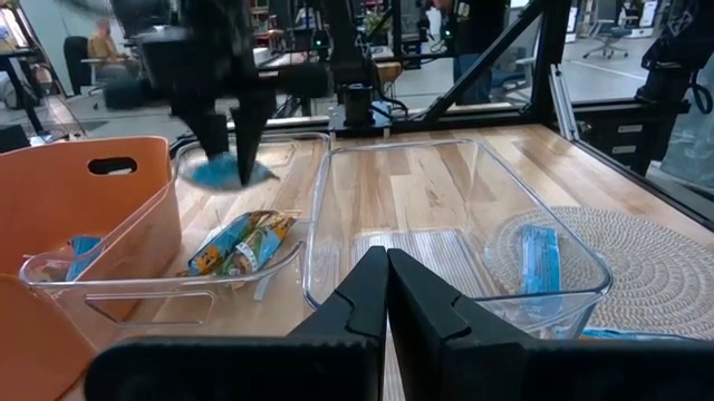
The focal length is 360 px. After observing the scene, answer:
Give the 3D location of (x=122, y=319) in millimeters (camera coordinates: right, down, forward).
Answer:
(-213, 104, 320)

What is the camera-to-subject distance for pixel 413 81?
222.7 cm

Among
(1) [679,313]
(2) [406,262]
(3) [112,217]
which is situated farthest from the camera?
(3) [112,217]

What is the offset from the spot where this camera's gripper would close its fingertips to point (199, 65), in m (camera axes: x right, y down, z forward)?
(-0.134, -0.126, 0.168)

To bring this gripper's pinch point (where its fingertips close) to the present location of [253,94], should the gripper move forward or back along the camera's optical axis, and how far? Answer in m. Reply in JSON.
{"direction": "forward", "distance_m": 0.191}

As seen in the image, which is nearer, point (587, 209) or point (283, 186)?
point (587, 209)

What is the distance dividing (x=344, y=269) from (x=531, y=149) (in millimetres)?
404

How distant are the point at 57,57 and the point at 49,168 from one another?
3.77 meters

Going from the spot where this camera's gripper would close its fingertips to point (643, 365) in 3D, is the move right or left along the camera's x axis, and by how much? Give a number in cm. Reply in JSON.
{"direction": "right", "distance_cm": 1.8}

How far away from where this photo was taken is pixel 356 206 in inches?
18.52

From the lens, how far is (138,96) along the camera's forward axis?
0.29m

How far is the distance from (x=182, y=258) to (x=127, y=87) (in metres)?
0.19

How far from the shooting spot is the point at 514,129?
0.68 m

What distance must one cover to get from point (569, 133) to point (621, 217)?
27.7 cm

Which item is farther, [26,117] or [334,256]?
[26,117]

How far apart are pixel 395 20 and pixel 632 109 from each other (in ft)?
4.47

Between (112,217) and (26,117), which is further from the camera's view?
(26,117)

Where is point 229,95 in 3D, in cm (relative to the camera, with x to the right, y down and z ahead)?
(-10.8, -8.9, 29.6)

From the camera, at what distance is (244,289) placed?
346 millimetres

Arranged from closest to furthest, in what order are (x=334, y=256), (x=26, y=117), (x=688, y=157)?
1. (x=334, y=256)
2. (x=688, y=157)
3. (x=26, y=117)

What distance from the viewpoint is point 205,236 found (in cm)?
43.5

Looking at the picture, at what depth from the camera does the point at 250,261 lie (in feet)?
1.15

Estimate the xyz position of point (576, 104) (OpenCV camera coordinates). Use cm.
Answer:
(43.5, -20.1, 72.2)

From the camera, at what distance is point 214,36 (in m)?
0.27

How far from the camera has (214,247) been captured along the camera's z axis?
0.35 metres

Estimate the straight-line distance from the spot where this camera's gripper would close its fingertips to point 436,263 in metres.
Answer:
0.26

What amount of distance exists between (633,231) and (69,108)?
4011 mm
